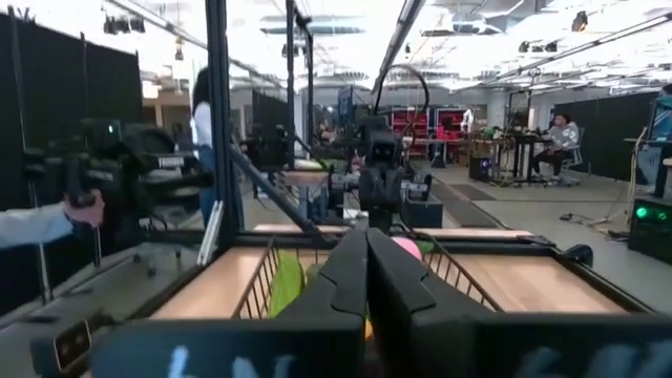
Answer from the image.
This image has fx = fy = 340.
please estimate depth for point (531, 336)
Roughly 3.4cm.

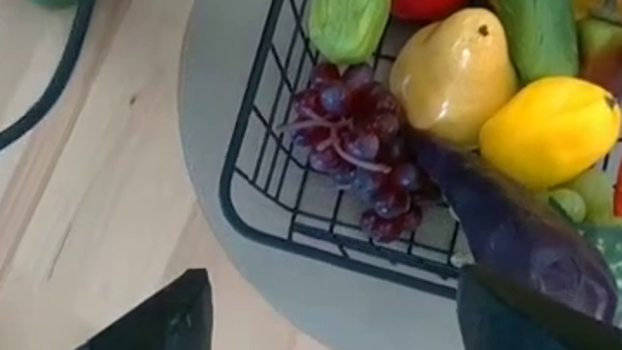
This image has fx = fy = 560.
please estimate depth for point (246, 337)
Roughly 34.5cm.

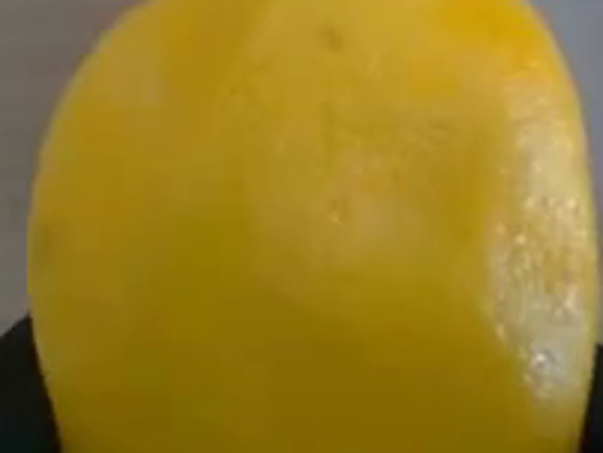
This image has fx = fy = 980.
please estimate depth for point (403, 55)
Roughly 7.3cm.

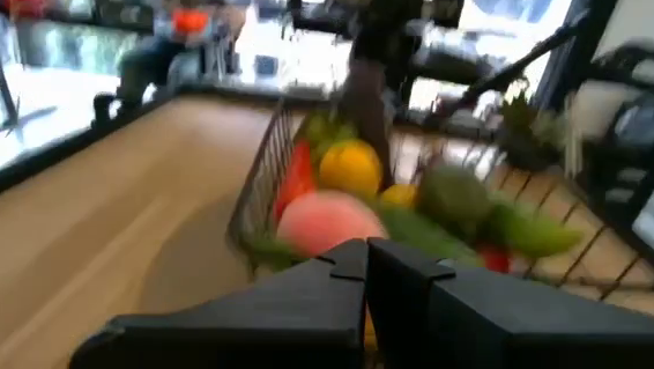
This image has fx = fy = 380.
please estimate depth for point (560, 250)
Roughly 24.6cm.

